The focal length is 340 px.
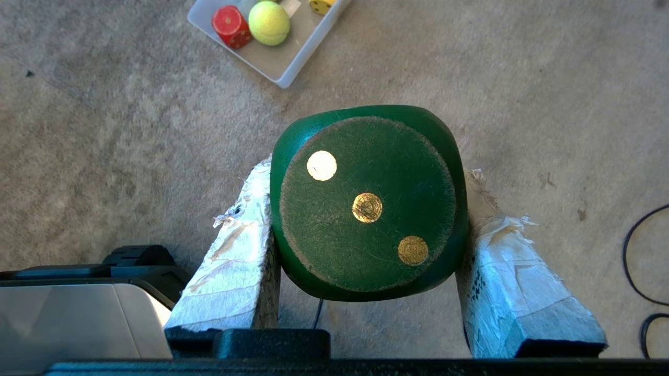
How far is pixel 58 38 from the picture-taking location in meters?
0.592

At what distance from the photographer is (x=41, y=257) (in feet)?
1.968

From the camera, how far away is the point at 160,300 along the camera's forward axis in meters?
0.341

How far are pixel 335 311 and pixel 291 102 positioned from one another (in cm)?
37.1

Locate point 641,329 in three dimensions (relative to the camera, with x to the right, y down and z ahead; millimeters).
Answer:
(545, 243, 578)

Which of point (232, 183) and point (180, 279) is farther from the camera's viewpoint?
point (232, 183)

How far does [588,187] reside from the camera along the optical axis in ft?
1.869

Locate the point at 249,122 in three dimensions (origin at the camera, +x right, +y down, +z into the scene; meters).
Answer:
(-0.144, -0.120, 0.582)

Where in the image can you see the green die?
(366, 203)

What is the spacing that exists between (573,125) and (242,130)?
57.2cm

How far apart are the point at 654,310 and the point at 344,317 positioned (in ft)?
1.799

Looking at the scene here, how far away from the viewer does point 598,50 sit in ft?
1.845

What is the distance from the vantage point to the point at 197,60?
0.584 m

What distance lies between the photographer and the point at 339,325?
577 millimetres

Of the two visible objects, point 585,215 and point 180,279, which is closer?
point 180,279

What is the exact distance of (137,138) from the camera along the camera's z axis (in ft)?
1.934

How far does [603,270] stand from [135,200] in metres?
0.836
